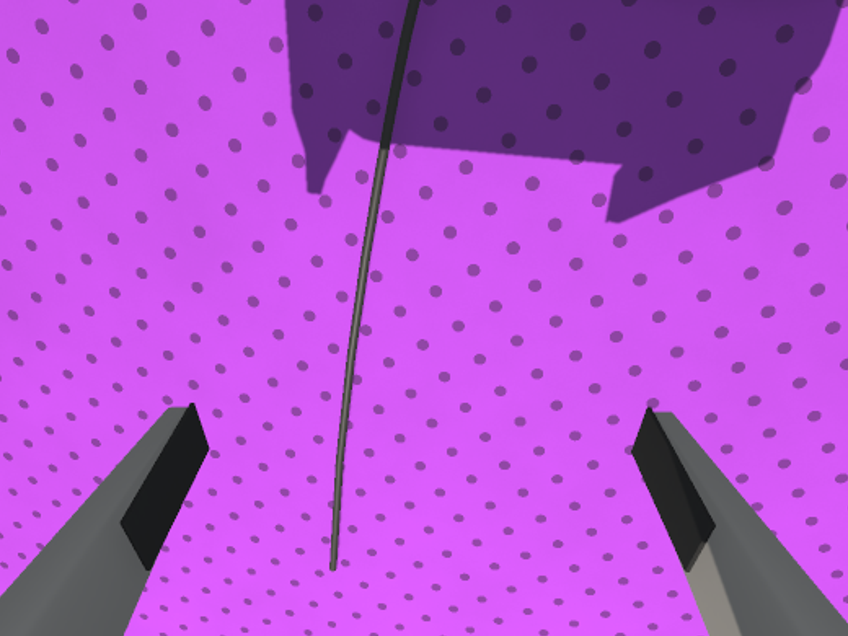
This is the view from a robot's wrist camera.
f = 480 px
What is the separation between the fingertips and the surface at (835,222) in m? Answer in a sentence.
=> The surface at (835,222) sits 0.146 meters from the gripper's fingertips.
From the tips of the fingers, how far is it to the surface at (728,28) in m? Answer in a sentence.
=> The separation between the fingertips and the surface at (728,28) measures 0.137 meters.
